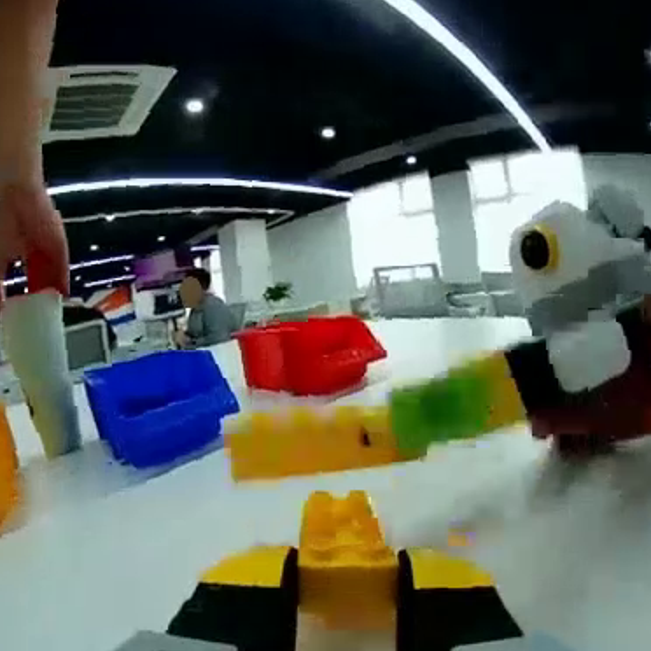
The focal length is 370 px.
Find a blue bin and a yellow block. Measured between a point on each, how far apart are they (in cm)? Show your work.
Blue bin: pixel (135, 392), depth ~ 38.6 cm
Yellow block: pixel (301, 441), depth ~ 11.2 cm
Offset across the image ~ 22.1 cm
Depth offset = 38.6 - 11.2 = 27.4 cm
Straight-line distance = sqrt(offset across the image**2 + depth offset**2) = sqrt(22.1**2 + 27.4**2) = 35.2 cm
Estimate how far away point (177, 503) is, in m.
0.215
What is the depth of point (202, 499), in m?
0.219
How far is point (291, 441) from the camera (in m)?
0.112
